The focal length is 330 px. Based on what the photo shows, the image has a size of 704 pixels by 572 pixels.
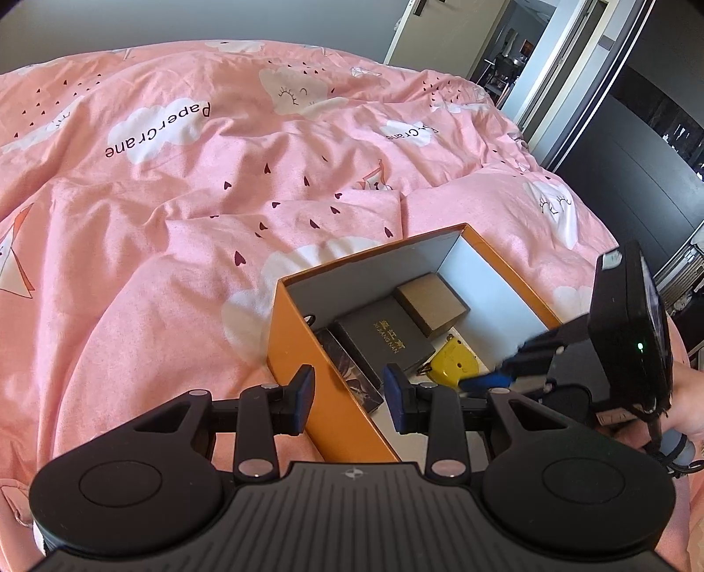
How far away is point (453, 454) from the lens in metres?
0.07

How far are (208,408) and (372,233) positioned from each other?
32.5 cm

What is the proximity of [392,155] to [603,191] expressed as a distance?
1.65 metres

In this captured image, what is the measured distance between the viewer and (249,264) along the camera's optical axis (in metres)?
0.29

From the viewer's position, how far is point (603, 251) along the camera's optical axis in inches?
20.92

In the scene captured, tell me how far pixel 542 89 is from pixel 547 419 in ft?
11.65

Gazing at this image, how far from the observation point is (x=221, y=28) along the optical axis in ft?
3.73

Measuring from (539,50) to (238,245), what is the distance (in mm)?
3557

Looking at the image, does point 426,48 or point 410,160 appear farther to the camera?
point 426,48

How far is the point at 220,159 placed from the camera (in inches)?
15.16

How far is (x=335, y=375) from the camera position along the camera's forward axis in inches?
6.92

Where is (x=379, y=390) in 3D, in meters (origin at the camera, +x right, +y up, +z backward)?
(0.023, -0.085, -0.279)

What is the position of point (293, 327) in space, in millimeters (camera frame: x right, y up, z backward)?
(-37, -21, -204)

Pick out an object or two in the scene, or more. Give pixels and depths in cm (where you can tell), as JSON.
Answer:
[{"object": "rumpled pink duvet", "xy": [220, 176], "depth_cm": 37.3}, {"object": "doorway", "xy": [506, 57]}, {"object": "patterned box", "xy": [352, 374]}, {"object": "orange box", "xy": [304, 351], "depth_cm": 20.2}, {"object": "tan box", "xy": [431, 303], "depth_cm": 33.4}, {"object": "dark cabinet", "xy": [638, 166]}]

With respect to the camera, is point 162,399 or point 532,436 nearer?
point 532,436

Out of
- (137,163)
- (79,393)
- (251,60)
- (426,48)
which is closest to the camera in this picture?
(79,393)

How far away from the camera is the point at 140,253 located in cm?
27.4

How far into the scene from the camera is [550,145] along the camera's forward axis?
5.289 feet
